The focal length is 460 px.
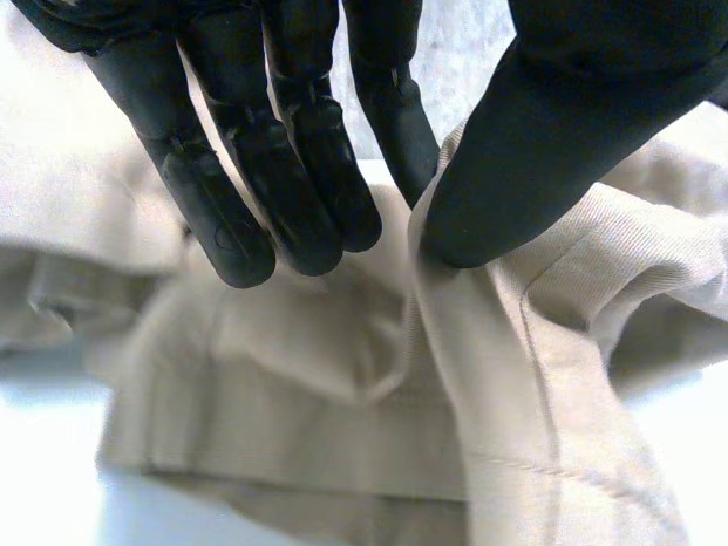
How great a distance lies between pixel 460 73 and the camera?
0.684 meters

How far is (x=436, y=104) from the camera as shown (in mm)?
699

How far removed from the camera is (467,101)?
0.705 m

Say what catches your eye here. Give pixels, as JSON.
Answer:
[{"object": "shorts", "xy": [344, 394]}]

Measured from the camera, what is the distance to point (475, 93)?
702mm
